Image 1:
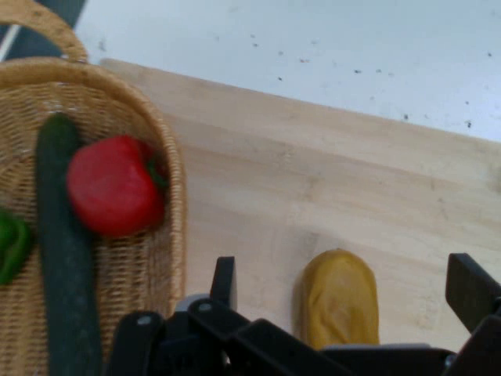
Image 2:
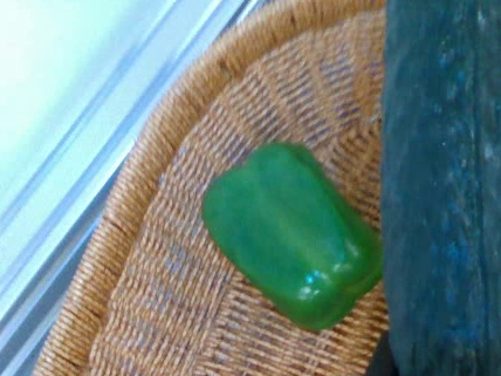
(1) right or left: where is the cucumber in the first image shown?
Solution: left
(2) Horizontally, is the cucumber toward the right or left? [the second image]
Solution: right
